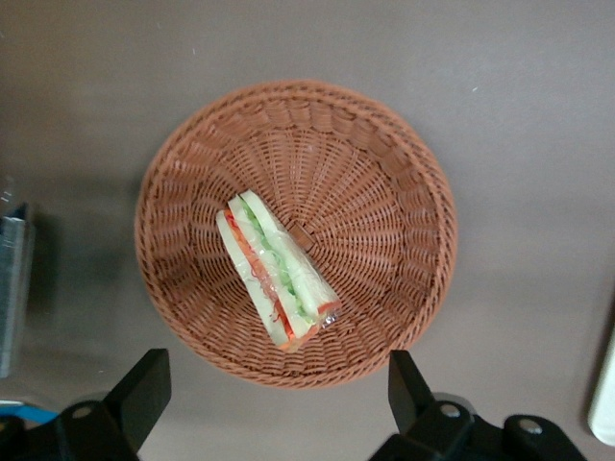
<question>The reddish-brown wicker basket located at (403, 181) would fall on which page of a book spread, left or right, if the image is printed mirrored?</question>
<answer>left</answer>
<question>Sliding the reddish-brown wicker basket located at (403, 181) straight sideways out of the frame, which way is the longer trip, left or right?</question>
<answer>left</answer>
